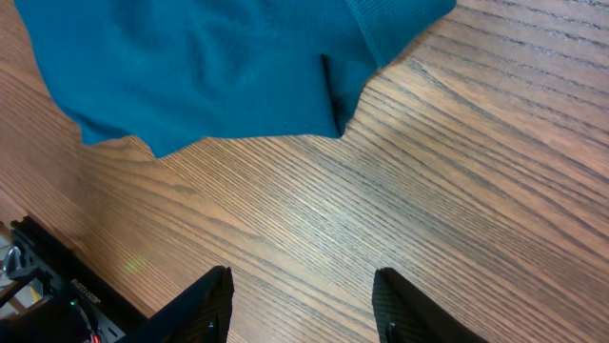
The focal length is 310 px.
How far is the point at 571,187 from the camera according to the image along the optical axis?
0.153 m

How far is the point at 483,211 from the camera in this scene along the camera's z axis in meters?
0.174

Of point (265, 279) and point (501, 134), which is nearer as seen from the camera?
point (501, 134)

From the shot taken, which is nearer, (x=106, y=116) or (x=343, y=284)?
(x=343, y=284)

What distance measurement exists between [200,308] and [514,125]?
0.166 meters

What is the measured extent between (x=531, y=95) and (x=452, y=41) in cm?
4.7

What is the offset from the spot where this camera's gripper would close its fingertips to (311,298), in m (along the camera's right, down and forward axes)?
(0.008, 0.068, 0.152)

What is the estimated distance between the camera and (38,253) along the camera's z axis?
38.0cm

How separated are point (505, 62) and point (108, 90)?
0.280 m

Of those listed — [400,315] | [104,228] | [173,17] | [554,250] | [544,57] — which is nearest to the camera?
[400,315]

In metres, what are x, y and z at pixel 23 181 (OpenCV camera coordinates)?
(-0.358, 0.015, 0.393)

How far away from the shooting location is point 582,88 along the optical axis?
0.463 feet

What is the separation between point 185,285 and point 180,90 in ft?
0.652

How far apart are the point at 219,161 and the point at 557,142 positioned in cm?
21.3

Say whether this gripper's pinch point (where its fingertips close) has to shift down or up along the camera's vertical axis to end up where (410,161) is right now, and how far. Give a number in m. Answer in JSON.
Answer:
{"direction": "up", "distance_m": 0.040}

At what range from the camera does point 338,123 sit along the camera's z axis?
7.65 inches

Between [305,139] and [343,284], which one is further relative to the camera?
[343,284]

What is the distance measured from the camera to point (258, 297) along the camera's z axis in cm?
27.2

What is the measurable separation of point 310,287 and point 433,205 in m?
0.117

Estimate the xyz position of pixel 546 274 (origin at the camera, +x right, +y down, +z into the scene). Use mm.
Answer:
(136, 58, 170)

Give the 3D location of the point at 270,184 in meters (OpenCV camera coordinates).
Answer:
(-0.023, 0.011, 0.231)

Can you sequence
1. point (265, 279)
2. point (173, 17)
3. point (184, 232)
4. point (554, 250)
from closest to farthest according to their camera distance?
point (554, 250) → point (173, 17) → point (265, 279) → point (184, 232)

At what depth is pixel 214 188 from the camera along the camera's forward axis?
0.838ft

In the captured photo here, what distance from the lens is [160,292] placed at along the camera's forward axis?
13.16 inches

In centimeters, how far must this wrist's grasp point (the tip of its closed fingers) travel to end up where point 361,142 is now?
11.7

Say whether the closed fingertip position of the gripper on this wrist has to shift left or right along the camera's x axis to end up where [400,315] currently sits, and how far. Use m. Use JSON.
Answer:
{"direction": "right", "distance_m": 0.024}

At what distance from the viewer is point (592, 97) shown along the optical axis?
0.140 m
